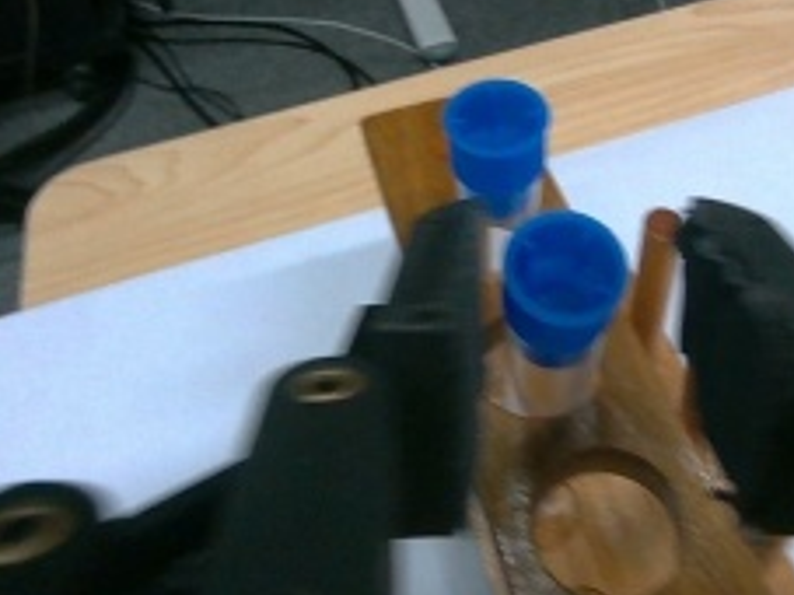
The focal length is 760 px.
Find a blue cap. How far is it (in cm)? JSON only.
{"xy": [561, 257], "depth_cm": 8.4}
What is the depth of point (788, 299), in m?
0.079
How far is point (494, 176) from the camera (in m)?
0.099
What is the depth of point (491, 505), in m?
0.115
